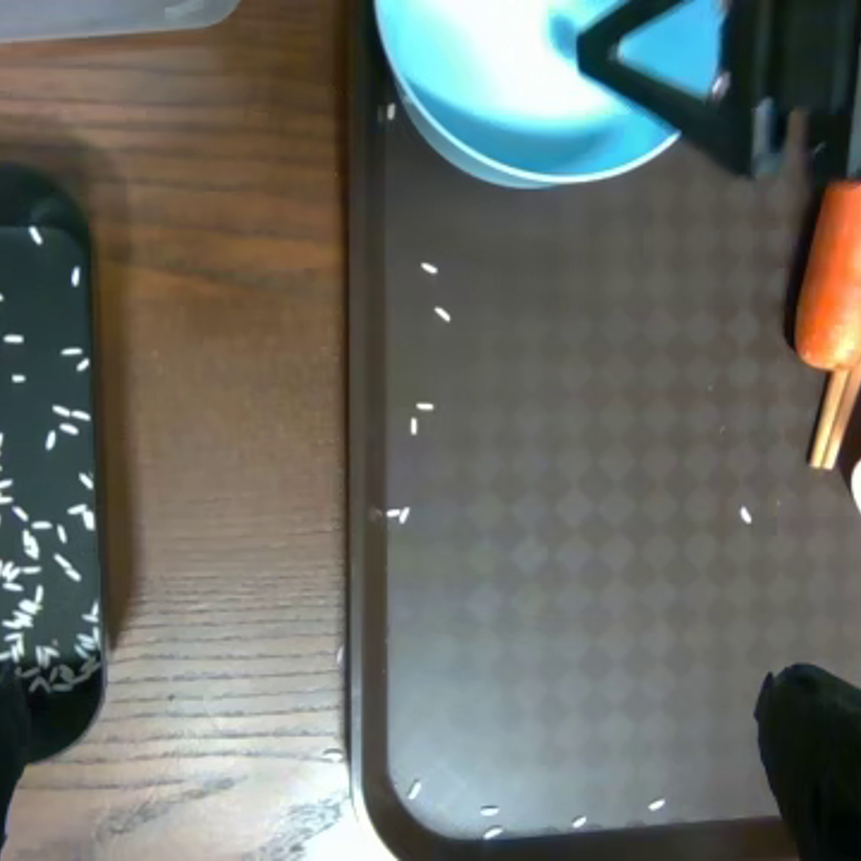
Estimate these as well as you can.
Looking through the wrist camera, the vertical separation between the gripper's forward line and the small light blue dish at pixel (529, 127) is 5 centimeters up.
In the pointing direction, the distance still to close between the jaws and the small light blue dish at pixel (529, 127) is 24 centimeters.
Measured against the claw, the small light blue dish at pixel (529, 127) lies right.
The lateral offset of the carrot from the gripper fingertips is 17 centimeters to the right.
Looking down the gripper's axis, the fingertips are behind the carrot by 21 centimeters.
